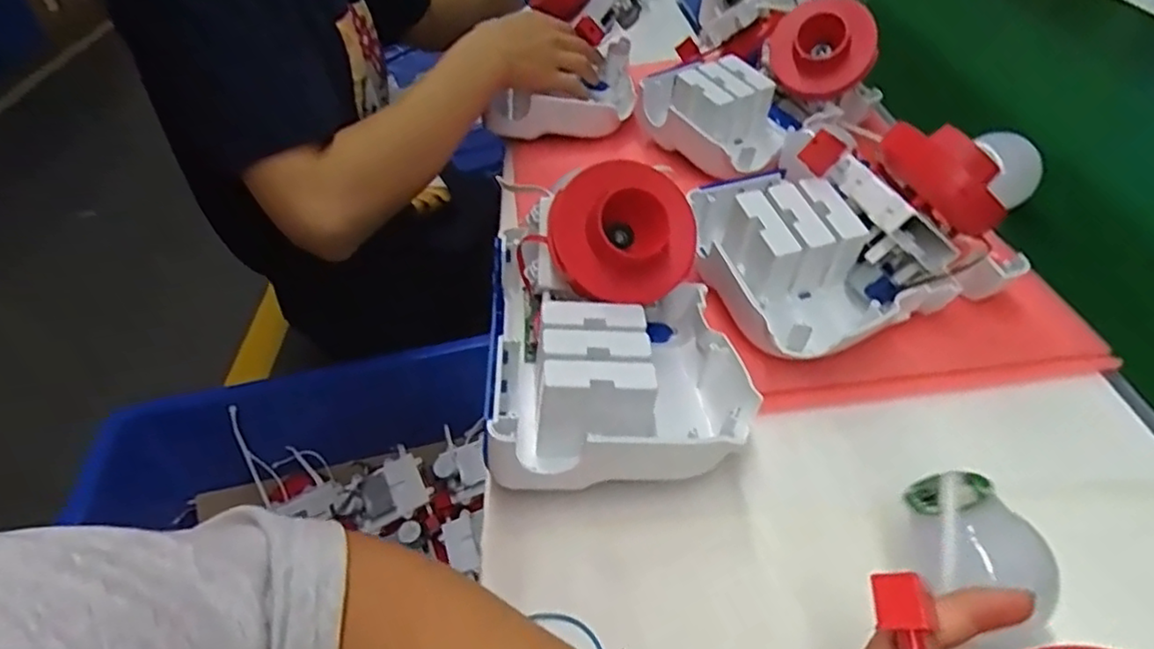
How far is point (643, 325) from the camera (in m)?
0.326
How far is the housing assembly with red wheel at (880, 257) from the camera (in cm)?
43.8
